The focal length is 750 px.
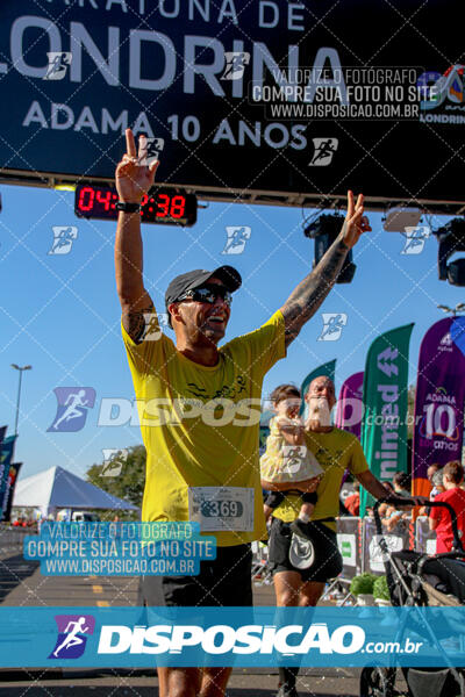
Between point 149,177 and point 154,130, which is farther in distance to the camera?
point 154,130

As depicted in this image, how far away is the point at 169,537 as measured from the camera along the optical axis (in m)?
2.79

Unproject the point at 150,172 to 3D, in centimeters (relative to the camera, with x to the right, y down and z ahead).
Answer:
(-33, -72, 304)

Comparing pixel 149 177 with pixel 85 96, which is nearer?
pixel 149 177

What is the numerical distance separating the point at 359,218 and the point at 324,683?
11.7 ft

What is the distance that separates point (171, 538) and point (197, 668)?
487 mm

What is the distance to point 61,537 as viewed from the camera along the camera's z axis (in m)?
17.1

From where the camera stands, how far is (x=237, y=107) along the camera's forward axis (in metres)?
8.15

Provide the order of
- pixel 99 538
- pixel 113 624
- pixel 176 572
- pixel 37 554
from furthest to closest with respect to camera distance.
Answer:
pixel 37 554 → pixel 99 538 → pixel 113 624 → pixel 176 572

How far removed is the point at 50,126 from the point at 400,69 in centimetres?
390

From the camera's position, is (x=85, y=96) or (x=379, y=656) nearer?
(x=379, y=656)

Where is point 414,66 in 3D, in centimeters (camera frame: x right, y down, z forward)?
(205, -317, 842)

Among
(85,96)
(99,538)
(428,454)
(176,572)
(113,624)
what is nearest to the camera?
(176,572)

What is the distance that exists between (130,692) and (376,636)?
197 centimetres

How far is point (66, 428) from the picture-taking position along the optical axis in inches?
224

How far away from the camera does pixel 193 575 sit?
275cm

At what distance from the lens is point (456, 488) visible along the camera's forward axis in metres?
7.30

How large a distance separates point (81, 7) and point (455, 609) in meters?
7.00

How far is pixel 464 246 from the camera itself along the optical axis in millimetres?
9086

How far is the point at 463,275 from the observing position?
8.98 meters

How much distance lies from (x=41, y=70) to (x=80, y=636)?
550 cm

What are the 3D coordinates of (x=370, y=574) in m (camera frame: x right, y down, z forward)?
(1.75, 2.87, 9.48)

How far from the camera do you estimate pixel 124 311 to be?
9.24 ft
